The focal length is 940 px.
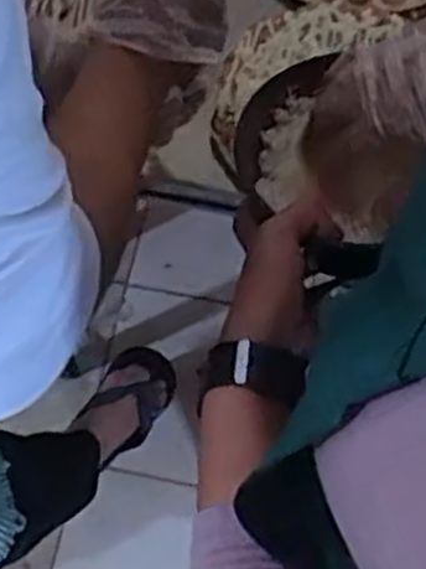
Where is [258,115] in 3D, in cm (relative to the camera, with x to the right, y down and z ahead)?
(2.8, -10.4, 58.0)

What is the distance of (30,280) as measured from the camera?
0.364 m

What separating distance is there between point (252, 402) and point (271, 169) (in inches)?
7.61

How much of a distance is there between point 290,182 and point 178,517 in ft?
3.052

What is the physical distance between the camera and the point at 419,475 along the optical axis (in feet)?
0.854

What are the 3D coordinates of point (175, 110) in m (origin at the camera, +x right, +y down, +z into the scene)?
(-0.026, -0.116, 0.627)

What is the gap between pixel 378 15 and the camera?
793mm

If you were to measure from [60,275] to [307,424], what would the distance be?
0.115 m

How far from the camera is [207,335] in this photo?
1539 mm

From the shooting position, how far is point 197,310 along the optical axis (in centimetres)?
153.1

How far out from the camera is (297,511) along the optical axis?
0.441 m

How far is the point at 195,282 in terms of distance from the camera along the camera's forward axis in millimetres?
1520

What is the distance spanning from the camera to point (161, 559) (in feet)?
4.595

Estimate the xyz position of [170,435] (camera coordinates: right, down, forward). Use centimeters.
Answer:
(-6.6, 23.3, 144.3)

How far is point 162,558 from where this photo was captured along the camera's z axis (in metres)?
1.401
